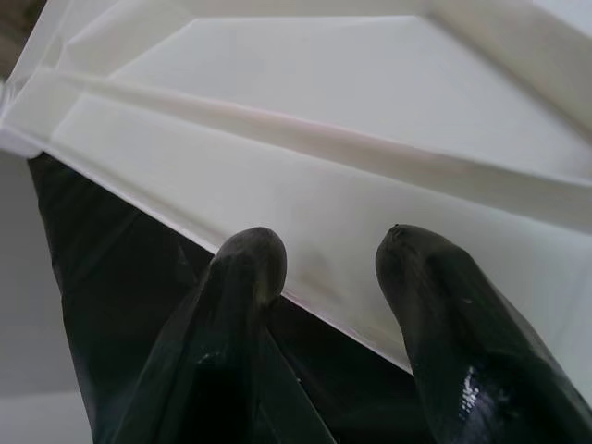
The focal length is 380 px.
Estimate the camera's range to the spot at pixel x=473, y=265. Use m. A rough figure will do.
about 0.07 m
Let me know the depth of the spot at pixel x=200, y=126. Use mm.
about 198 mm
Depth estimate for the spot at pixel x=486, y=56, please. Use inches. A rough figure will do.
about 5 in
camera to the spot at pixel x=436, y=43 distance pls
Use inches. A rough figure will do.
about 6 in
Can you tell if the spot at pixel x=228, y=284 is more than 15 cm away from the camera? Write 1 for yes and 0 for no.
0
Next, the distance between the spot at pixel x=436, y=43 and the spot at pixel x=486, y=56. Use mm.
about 21 mm
